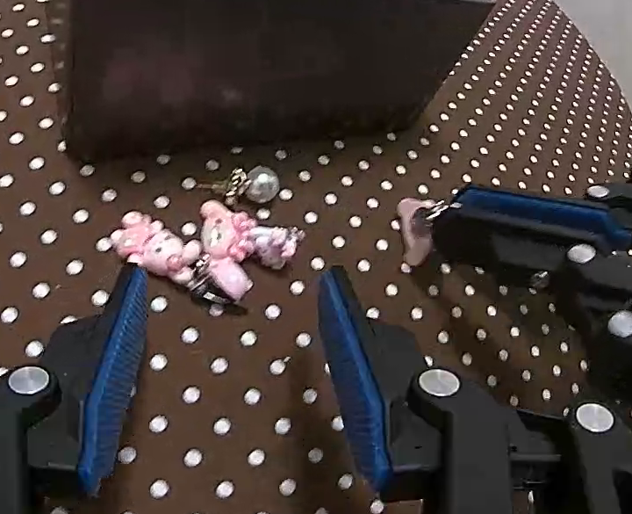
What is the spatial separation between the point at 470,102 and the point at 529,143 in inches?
1.44

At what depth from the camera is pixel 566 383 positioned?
18.3cm

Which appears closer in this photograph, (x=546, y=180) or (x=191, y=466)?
(x=191, y=466)

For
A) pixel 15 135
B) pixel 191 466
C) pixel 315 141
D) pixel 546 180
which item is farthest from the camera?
pixel 546 180

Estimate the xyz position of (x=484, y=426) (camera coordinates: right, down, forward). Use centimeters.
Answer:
(2.6, 2.6, 7.6)

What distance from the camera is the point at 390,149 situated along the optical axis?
208 mm

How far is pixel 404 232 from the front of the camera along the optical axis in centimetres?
18.8

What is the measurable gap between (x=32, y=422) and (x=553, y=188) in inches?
9.21

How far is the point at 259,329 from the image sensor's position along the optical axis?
15.1 centimetres

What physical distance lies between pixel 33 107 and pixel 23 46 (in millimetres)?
33

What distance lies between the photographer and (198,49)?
13.3 cm

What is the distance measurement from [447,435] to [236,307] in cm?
8.8

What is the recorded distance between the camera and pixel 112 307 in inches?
3.95

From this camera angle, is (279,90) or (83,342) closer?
(83,342)

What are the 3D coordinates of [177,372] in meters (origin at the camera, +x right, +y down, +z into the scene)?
(-0.035, 0.031, 0.136)

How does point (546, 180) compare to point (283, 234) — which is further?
point (546, 180)

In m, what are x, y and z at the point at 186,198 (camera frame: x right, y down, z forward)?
(-0.040, -0.018, 0.163)

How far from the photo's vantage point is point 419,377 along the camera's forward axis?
0.086 meters

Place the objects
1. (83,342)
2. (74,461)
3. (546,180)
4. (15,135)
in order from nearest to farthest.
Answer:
1. (74,461)
2. (83,342)
3. (15,135)
4. (546,180)

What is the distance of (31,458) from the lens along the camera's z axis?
6.5 cm

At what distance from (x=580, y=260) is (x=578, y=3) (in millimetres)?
960

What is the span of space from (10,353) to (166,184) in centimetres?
7.1

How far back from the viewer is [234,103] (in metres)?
0.159
